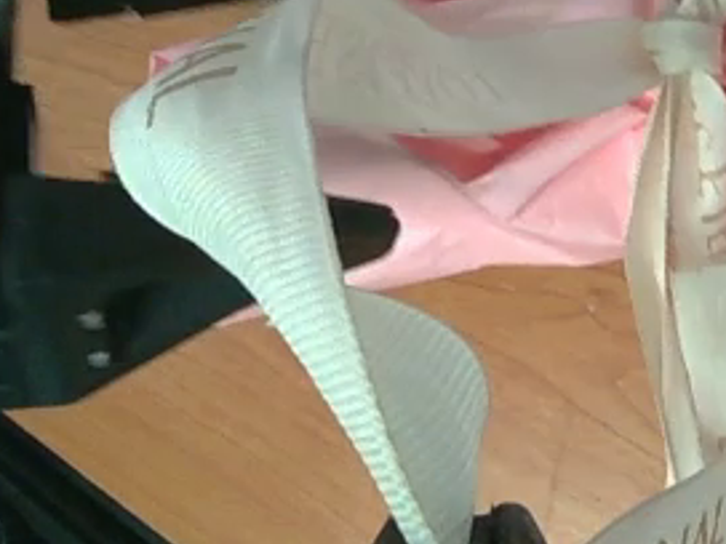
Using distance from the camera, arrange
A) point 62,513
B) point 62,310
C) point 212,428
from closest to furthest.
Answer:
1. point 62,310
2. point 212,428
3. point 62,513

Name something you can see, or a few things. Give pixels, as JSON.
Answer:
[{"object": "ribbon", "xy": [372, 326]}]

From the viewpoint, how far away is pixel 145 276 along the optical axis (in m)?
0.20

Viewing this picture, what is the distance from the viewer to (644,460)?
11.74 inches

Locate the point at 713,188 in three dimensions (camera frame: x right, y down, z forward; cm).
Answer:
(7.3, -1.8, 21.2)

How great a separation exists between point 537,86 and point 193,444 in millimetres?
241

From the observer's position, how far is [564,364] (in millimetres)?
316

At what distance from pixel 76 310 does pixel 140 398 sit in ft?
0.78

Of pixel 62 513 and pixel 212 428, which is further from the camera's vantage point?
pixel 62 513

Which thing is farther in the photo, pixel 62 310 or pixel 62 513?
pixel 62 513

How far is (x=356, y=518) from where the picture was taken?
0.36m

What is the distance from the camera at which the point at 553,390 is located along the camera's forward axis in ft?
1.04

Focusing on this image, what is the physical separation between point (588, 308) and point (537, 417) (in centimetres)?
3.7

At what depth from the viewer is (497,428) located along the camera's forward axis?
12.96 inches

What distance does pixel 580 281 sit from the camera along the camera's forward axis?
0.31 meters

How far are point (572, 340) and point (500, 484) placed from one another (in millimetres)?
51

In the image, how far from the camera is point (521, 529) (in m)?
0.09

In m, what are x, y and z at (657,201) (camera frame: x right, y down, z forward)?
(0.060, -0.014, 0.209)
